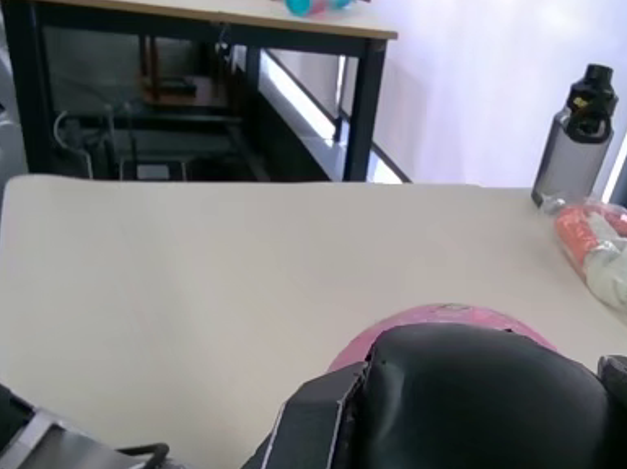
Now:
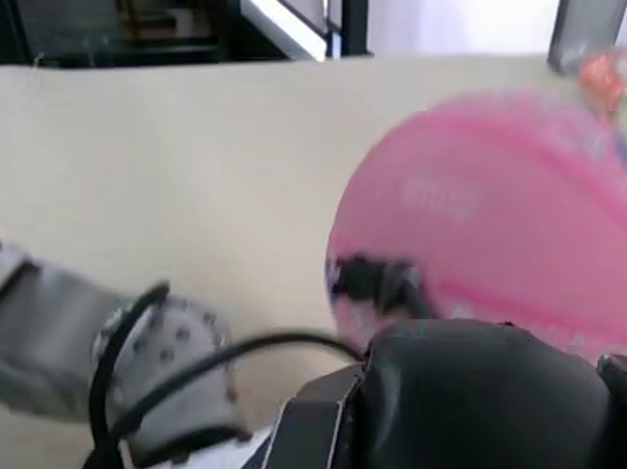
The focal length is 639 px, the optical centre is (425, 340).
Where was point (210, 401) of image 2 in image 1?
out of view
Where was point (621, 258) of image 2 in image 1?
hidden
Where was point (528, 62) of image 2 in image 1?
[513, 195]
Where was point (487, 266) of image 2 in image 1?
hidden
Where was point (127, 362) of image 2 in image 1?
out of view
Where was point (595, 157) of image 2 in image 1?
hidden
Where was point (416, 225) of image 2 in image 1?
hidden
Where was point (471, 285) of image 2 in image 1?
out of view
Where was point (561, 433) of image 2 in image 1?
on the gripper
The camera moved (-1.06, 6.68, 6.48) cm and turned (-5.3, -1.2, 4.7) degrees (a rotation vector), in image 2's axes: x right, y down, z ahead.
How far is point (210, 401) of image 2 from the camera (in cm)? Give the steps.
In image 1: out of view, so can't triangulate
Depth by eye: about 26.7 cm
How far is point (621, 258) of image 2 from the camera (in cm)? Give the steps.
In image 1: hidden, so can't triangulate
Depth by eye: about 26.8 cm
